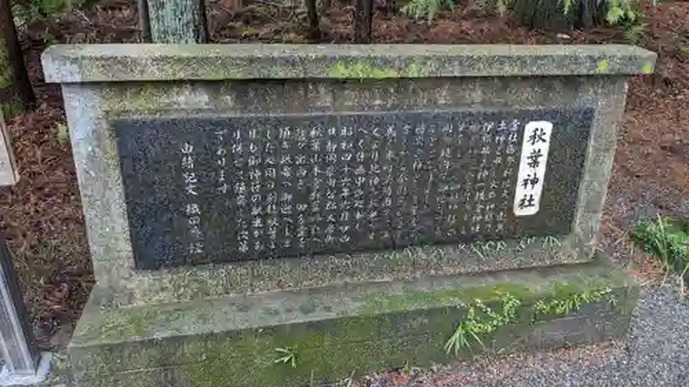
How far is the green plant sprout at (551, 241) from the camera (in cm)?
321.9
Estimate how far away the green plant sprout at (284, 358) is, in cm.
279.3
